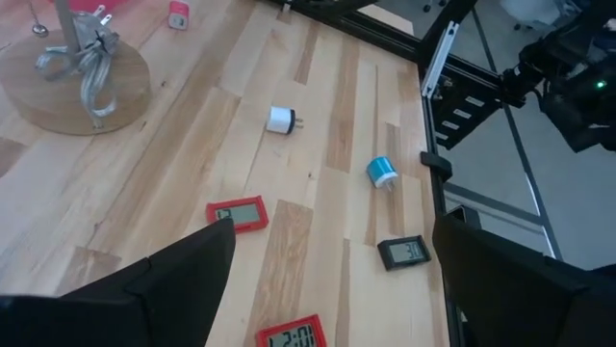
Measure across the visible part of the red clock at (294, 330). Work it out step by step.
Physical size ≈ 5.9 cm
Edge pixels: (262, 330), (321, 330)
Size in the image = 321 - 262 = 59 px
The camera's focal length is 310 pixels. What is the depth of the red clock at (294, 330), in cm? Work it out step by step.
Distance from the camera = focal length · physical size / size in the image = 310 · 5.9 / 59 = 31.0 cm
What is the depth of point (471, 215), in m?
0.41
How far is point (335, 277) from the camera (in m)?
0.36
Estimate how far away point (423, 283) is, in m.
0.39
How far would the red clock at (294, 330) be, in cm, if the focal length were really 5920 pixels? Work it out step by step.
Distance from the camera = focal length · physical size / size in the image = 5920 · 5.9 / 59 = 592.0 cm
